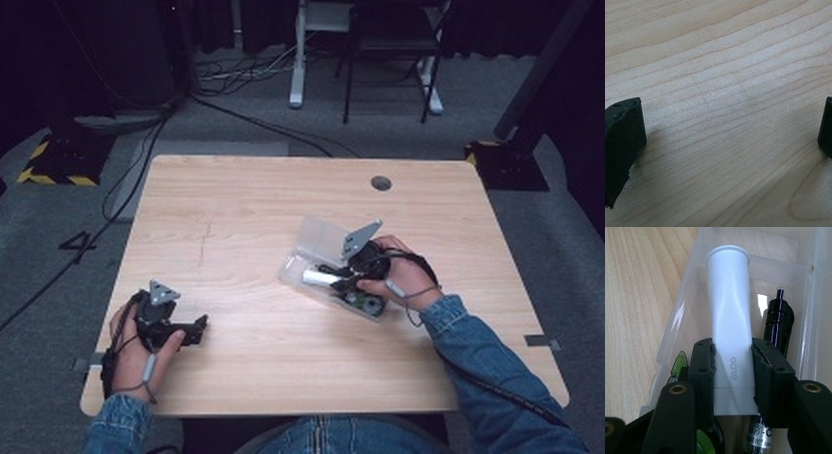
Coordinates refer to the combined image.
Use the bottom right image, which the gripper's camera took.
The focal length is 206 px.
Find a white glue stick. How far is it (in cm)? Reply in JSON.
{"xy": [730, 316], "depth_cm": 9.0}
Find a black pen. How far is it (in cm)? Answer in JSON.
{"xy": [778, 322], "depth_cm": 11.9}
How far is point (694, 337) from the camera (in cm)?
12.5
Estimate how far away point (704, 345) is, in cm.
8.7
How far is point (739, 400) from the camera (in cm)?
8.0
